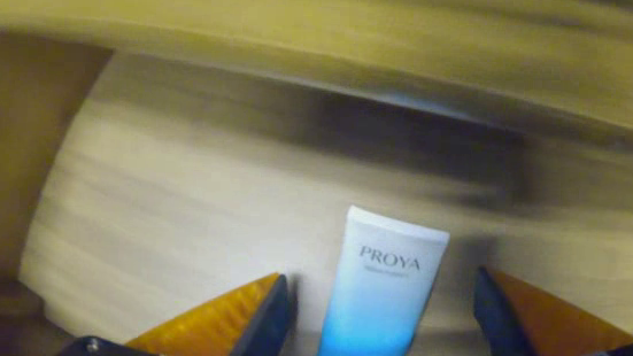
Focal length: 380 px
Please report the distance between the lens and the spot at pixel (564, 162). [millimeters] I'd say 177 mm.
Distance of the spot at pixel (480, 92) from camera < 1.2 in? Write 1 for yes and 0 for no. 0
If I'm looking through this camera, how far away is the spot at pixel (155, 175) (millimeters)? It's about 208 mm away.
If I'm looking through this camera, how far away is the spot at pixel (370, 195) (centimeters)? Looks like 18.7 cm.
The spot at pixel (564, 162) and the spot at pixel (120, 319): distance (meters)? I get 0.279 m.
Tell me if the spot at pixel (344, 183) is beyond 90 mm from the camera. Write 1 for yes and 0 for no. 1
